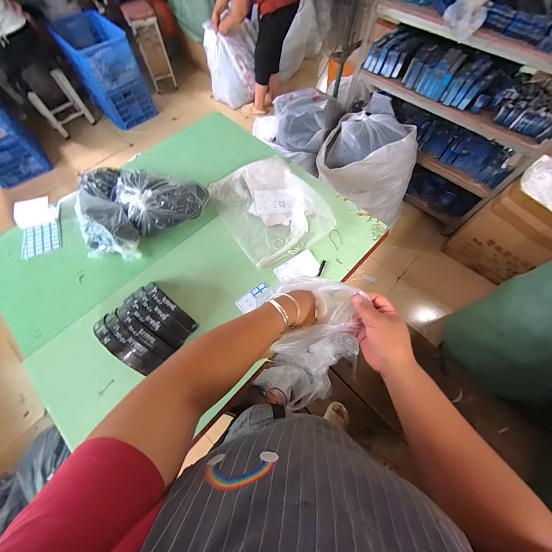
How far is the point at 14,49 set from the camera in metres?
1.641

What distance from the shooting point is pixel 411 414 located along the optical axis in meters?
0.315

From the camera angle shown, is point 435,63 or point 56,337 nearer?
point 56,337

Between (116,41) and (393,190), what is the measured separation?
7.197 ft

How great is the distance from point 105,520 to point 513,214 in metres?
1.790

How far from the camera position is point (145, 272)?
86.2cm

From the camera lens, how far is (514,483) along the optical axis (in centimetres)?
24.3

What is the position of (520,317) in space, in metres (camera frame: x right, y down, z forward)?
(1.085, 0.186, 1.066)

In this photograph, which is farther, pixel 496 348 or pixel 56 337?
pixel 496 348

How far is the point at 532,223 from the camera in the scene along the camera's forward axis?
1.202 meters

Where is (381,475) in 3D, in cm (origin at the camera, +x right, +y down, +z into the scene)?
(9.7, 18.2, 21.9)

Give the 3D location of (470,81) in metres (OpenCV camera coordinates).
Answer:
(0.925, -0.925, 1.142)

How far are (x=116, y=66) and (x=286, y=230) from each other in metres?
2.069

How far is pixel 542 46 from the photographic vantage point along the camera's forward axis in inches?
35.91

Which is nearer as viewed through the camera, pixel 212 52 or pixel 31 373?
pixel 31 373

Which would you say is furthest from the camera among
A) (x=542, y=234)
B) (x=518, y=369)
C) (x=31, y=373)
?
(x=542, y=234)

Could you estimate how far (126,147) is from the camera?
2.138 meters

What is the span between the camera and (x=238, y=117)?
2.309 meters

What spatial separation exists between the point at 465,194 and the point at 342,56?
1179 mm

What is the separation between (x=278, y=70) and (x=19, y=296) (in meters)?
2.464

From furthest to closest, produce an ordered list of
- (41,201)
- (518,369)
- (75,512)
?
1. (518,369)
2. (41,201)
3. (75,512)

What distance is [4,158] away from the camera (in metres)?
1.733

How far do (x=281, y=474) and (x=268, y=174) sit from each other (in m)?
0.987
